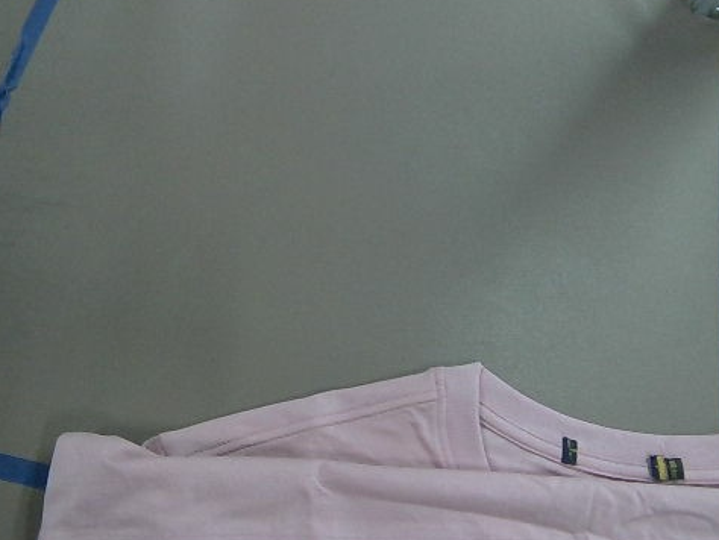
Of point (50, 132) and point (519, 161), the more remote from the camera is point (519, 161).
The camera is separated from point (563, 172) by 16.1 inches.
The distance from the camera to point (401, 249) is 14.3 inches.
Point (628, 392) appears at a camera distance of 14.4 inches.
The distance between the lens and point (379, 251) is 14.2 inches.
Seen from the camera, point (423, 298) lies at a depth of 14.0 inches.
